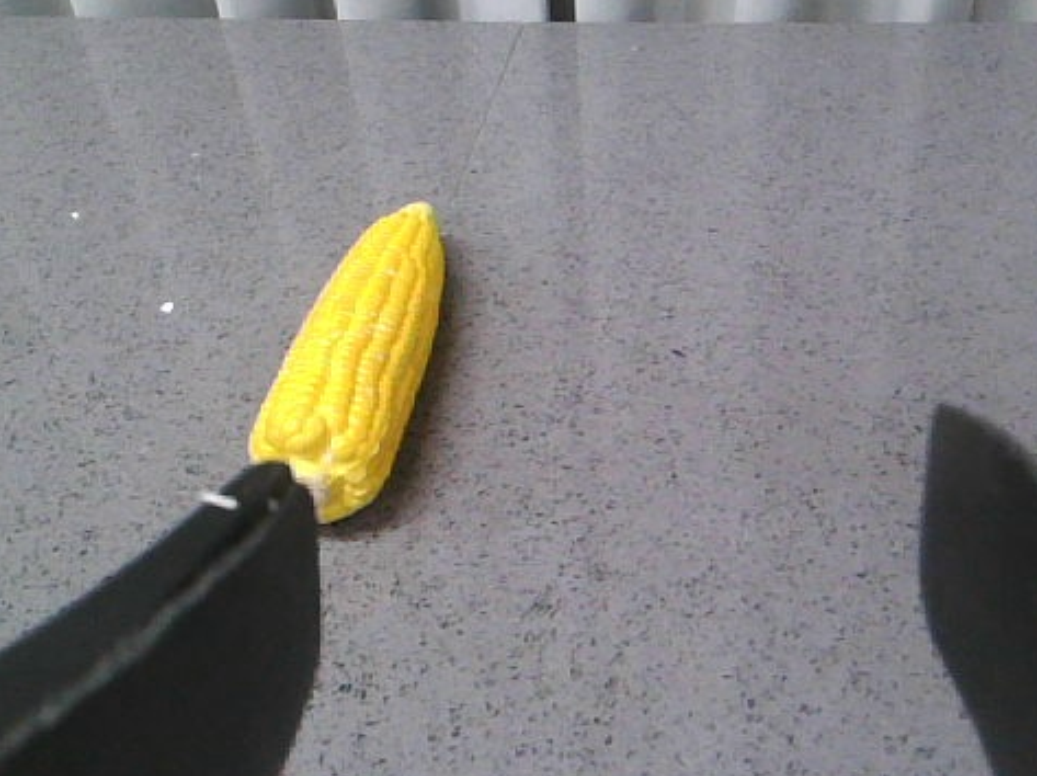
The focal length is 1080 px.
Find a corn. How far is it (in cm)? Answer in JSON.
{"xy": [336, 408], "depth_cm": 35.9}
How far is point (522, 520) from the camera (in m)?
0.376
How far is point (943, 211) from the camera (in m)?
0.533
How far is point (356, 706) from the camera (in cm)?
31.9
